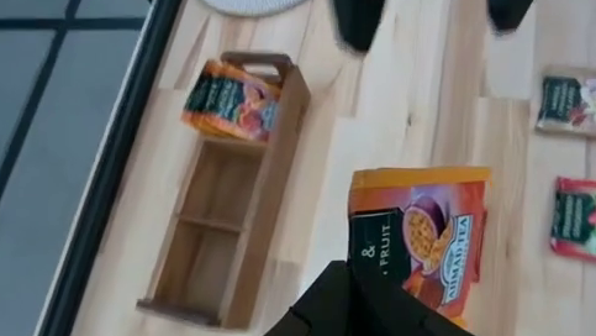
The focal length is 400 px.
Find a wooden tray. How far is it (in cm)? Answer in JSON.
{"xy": [206, 290], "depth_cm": 37.1}
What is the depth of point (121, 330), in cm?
38.8
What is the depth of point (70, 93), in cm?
177.7
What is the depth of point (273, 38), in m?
0.446
